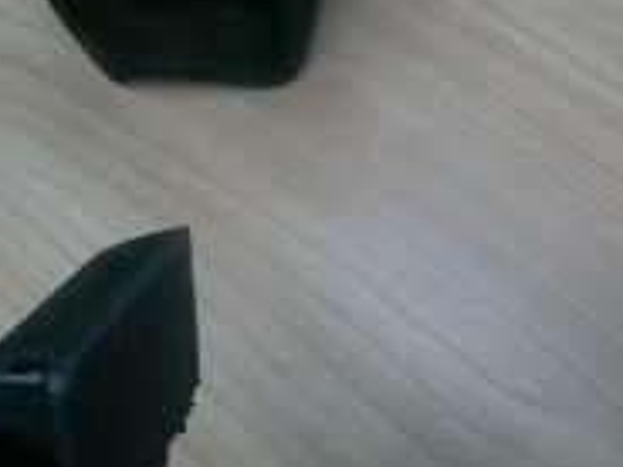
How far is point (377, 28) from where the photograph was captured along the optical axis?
206 millimetres

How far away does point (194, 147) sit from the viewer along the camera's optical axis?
0.190 metres

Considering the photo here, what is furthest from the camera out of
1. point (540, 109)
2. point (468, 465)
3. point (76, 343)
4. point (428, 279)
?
point (540, 109)

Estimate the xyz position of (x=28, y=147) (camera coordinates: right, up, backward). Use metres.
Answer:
(-0.072, 0.022, -0.199)

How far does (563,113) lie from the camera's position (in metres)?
0.178

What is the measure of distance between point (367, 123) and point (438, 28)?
0.129 feet

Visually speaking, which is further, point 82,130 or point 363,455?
point 82,130

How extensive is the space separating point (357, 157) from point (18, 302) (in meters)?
0.084

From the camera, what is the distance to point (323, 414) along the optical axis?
144mm

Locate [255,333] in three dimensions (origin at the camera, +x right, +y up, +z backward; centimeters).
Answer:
(-1.1, -2.1, -15.7)

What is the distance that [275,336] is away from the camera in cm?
15.6

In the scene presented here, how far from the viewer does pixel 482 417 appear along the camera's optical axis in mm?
138

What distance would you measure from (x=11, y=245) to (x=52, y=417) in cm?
12.3

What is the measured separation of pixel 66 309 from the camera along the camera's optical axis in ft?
0.256

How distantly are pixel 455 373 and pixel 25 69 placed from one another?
0.493 ft

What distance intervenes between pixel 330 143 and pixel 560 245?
6.2 cm

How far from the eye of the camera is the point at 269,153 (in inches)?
7.29

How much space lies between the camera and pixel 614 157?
0.552ft

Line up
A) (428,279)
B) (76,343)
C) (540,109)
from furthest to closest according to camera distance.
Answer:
(540,109) → (428,279) → (76,343)

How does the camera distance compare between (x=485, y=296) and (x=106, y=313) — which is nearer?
(x=106, y=313)

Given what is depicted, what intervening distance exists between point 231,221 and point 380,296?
0.041 m

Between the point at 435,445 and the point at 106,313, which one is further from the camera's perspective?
the point at 435,445

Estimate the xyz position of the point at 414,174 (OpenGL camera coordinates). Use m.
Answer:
(0.025, 0.014, -0.174)
